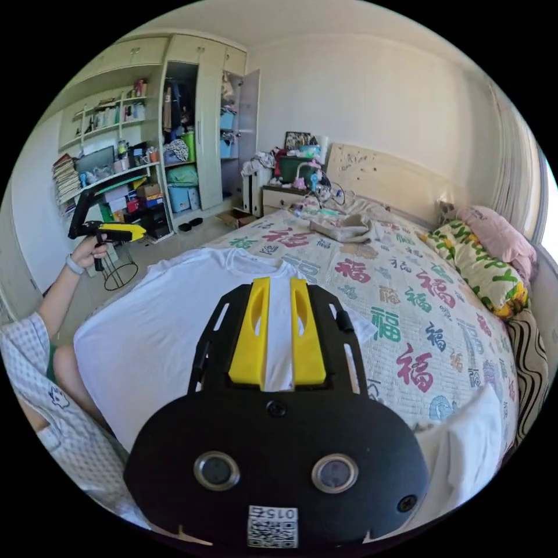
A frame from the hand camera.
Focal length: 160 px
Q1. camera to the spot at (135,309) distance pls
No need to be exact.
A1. 37 cm.

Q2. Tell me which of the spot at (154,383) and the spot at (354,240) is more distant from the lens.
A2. The spot at (354,240).

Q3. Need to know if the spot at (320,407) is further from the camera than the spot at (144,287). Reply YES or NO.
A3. NO.

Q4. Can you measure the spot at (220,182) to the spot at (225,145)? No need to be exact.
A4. 68 cm.

